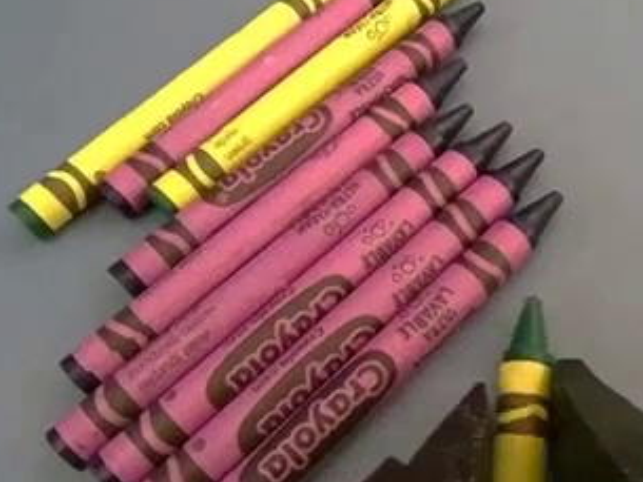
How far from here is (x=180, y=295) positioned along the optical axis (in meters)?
0.101

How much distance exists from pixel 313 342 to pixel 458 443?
1.07 inches

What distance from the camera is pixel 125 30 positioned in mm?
141

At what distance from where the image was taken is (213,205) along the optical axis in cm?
10.8

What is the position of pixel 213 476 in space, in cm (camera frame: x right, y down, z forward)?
(-1.4, 3.1, 9.1)

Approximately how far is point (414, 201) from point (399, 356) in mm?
23

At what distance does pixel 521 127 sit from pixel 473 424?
57mm

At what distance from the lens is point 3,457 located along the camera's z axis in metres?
0.105

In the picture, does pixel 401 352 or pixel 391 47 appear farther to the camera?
pixel 391 47

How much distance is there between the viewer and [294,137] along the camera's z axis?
11.5 centimetres

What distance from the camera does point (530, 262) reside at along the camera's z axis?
0.339ft

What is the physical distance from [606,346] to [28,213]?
0.307 ft

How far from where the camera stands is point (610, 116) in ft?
0.371

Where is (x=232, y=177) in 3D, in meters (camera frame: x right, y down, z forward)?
(-0.013, -0.010, 0.113)

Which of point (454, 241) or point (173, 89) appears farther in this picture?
point (173, 89)

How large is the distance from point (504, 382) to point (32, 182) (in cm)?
8.8

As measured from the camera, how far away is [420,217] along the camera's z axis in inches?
3.95

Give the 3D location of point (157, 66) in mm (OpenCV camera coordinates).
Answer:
(-30, -32, 135)

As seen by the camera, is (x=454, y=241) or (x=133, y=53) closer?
(x=454, y=241)

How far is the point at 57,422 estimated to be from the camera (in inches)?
4.16

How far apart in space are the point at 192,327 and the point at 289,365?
0.015 meters
